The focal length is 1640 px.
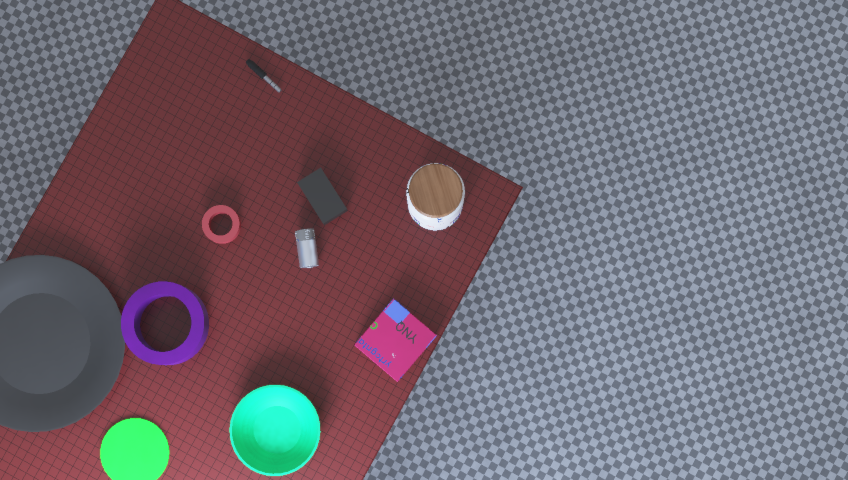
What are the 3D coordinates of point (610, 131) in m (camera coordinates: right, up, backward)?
(0.323, 0.188, -2.847)

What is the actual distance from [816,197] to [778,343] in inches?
10.28

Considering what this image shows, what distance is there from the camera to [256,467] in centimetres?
216.3

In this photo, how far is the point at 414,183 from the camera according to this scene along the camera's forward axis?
207.3 centimetres

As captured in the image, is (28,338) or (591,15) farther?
(591,15)

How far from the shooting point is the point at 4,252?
283.2 centimetres

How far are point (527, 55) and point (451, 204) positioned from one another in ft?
2.78

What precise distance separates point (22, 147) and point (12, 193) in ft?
0.27

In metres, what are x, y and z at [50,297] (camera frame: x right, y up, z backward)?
(-0.502, -0.077, -2.210)

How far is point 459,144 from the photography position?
2.85 metres

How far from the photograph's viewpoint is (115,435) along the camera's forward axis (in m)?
2.19

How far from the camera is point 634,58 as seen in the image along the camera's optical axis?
285.8 centimetres

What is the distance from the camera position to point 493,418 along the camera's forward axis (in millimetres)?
2804

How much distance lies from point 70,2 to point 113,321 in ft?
2.89

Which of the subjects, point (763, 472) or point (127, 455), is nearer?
point (127, 455)

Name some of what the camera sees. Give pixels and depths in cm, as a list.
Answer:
- bowl (274, 430): 219.4 cm

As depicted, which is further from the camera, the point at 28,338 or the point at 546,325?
the point at 546,325

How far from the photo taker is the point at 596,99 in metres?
2.85
